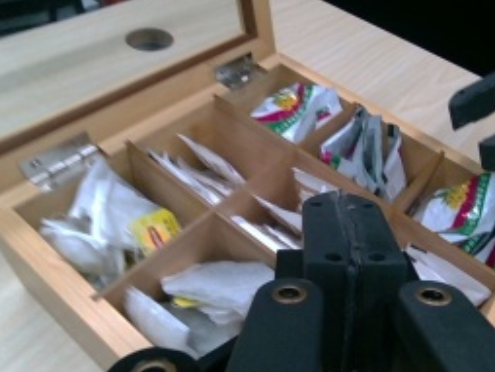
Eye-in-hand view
Input: Gust hitting the metal hinge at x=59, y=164 on its centre-facing side: would it move right or left in the photo?
Output: Left.
Input: Suppose the picture is rotated 270 degrees clockwise. Is the lid then in the bottom or top half?
Output: Bottom.
Input: Would pulling the lid to the left bring it closer to the centre of the photo?
Output: No.
